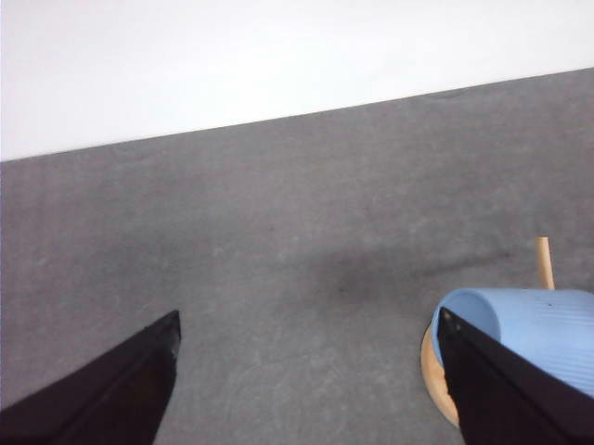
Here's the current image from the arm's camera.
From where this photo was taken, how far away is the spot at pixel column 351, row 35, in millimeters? About 562 mm.
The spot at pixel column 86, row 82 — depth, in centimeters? About 52.2 cm.
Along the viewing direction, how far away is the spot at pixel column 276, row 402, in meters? About 0.467 m.
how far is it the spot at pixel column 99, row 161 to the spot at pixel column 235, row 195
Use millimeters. About 201 mm.
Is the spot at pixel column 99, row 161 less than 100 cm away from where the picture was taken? Yes.
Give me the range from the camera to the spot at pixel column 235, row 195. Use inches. About 23.2 in.
